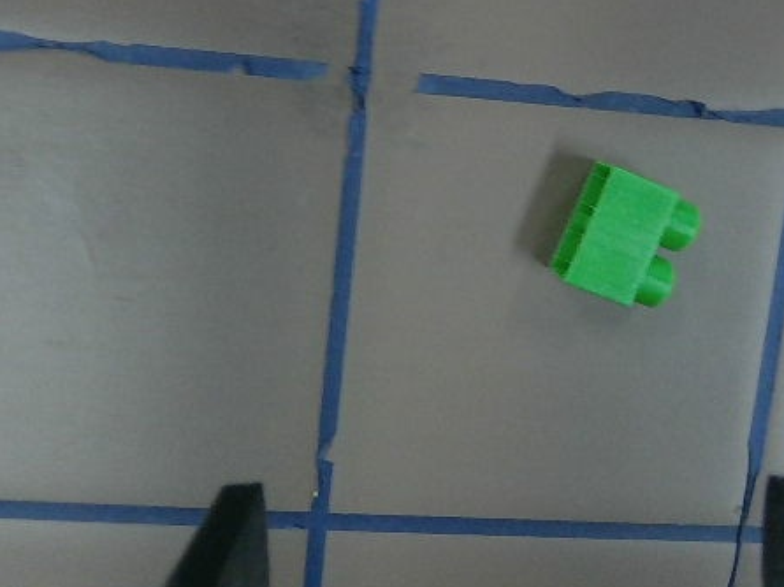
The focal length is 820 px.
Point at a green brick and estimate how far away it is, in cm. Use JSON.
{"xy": [628, 215], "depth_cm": 40.1}
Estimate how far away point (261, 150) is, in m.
0.413
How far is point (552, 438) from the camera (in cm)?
45.1
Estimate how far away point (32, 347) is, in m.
0.417
